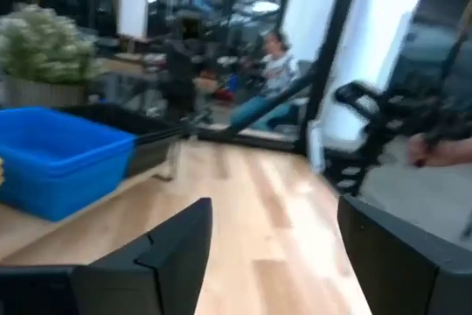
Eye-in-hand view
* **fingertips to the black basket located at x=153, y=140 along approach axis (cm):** 27.9
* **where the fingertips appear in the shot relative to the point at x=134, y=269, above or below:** above
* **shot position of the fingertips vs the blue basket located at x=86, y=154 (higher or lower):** lower
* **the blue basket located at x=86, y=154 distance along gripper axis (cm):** 15.7
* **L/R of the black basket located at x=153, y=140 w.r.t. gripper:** left
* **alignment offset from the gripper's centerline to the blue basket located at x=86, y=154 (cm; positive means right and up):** -16.5, -3.1
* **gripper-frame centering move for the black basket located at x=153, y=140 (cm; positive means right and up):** -14.2, -5.2
